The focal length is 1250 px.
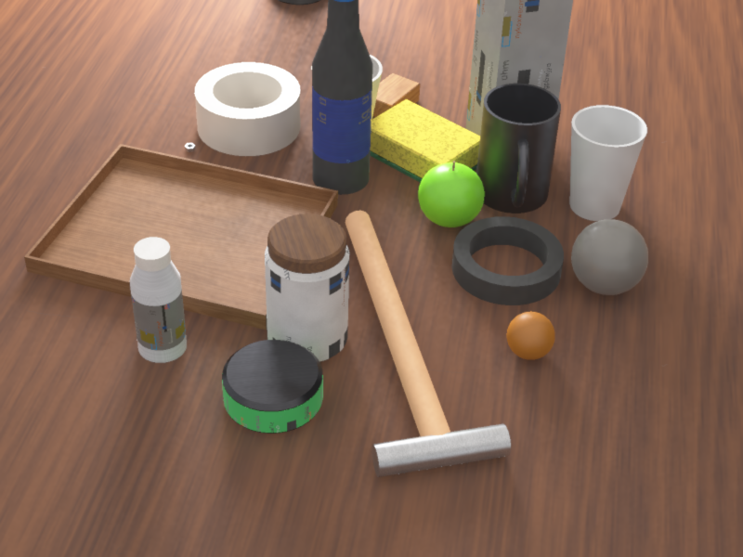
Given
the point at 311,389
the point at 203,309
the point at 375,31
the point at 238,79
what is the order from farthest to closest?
the point at 375,31
the point at 238,79
the point at 203,309
the point at 311,389

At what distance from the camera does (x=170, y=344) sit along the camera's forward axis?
1097 mm

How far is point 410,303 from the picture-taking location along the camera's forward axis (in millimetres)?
1177

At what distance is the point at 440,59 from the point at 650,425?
2.018ft

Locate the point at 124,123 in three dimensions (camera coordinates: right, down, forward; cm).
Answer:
(-27.4, -17.2, 139.2)

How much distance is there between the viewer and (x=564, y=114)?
1432 millimetres

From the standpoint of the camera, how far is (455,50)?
1534 mm

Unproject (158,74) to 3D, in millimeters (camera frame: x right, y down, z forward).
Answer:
(-250, -240, 1473)

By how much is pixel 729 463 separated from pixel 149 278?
19.92 inches

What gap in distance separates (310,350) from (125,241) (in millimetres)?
252

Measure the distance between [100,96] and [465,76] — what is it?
1.399 feet

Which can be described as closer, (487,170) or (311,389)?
(311,389)

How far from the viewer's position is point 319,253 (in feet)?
3.41

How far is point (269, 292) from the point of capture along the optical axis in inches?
42.33

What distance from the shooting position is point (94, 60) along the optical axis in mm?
1492

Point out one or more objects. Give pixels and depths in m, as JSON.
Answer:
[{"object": "cup", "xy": [603, 162], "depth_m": 1.225}, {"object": "mug", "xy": [517, 147], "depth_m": 1.234}]

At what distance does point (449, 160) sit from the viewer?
1295mm

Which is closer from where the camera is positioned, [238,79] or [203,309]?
[203,309]
